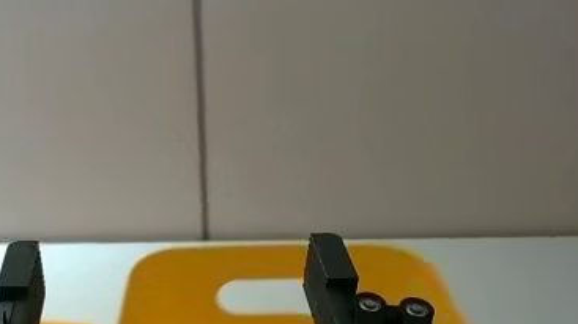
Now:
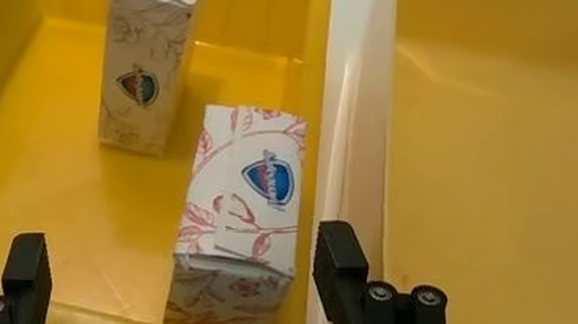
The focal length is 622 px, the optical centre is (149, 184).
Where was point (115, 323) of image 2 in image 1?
out of view
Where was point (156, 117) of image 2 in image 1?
out of view
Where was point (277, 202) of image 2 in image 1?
out of view
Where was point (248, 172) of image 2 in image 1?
out of view
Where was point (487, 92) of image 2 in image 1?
out of view
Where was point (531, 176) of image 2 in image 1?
out of view
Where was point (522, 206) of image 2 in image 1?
out of view
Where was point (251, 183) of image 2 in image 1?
out of view
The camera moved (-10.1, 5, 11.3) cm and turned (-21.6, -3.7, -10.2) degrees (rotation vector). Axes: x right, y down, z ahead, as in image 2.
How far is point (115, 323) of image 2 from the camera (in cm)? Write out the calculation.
Match in image 1: out of view, so can't triangulate
Depth by eye ≈ 19.0 cm
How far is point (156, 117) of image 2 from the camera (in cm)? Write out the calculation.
Match in image 1: out of view, so can't triangulate
Depth by eye ≈ 28.5 cm
